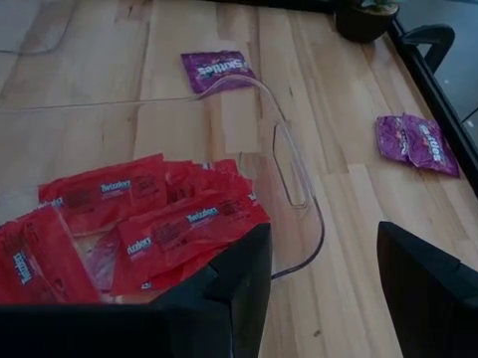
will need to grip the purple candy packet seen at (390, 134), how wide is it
3.6 cm
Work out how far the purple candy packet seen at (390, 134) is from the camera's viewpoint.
40.6 cm
